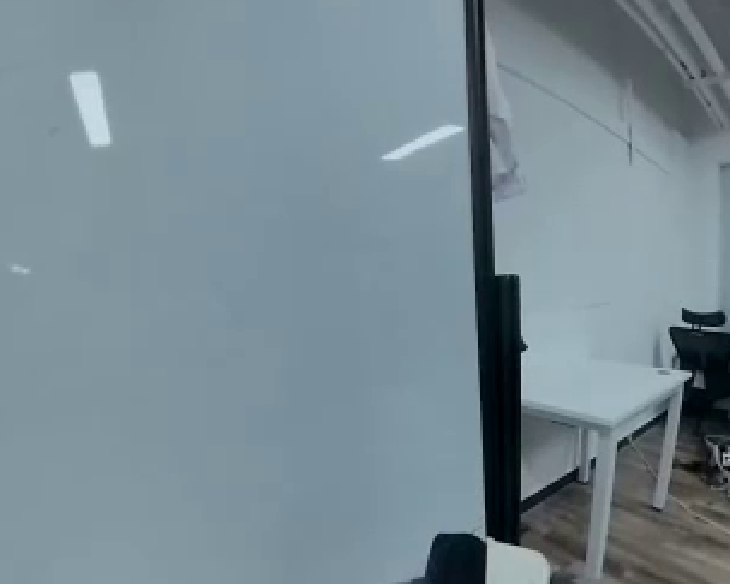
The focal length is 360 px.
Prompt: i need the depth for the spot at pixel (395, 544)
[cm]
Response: Roughly 23 centimeters from the viewpoint.

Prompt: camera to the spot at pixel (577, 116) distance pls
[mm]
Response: 1825 millimeters or so.

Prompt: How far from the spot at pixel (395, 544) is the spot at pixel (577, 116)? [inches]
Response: That's roughly 90 inches.

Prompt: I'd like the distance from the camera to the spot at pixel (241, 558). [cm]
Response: Estimated at 18 centimeters.

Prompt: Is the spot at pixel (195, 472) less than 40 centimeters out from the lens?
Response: Yes

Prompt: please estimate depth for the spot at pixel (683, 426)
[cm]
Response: The camera is 207 centimeters from the spot at pixel (683, 426).

